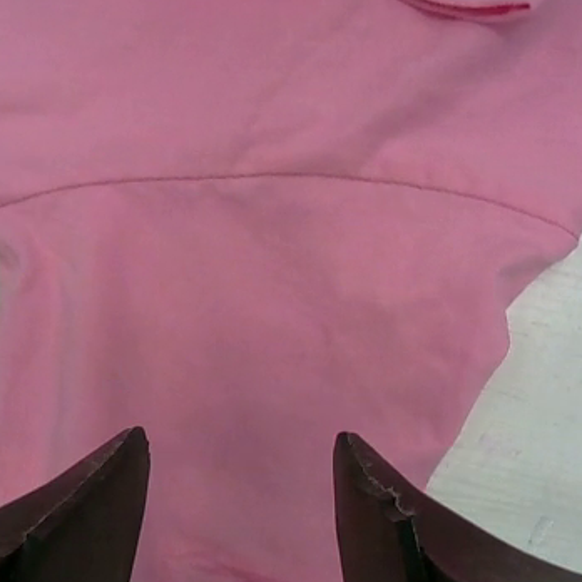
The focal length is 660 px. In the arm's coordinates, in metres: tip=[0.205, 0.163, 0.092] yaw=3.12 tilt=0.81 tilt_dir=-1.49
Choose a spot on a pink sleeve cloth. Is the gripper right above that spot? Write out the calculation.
Pink sleeve cloth: pixel (268, 191)
Spot straight below the gripper: (274, 405)
Gap right in the image ≈ -0.003 m
Gap up in the image ≈ 0.073 m
Image right, in the arm's axes = (cos(yaw), sin(yaw)) = (cos(3.12), sin(3.12)) = (-1.000, 0.022)
Image up, in the arm's axes = (-sin(yaw), cos(yaw)) = (-0.022, -1.000)
Move = gap right × image right + gap up × image up = -0.003 × (-1.000, 0.022) + 0.073 × (-0.022, -1.000) = (0.001, -0.073) m
Target = tip + move = (0.205, 0.163) + (0.001, -0.073) = (0.206, 0.090) m
Length of the move = √(0.001² + (-0.073)²) = 0.073 m
Lined up (within 0.02 m)? 0.073 ≥ 0.02, so no
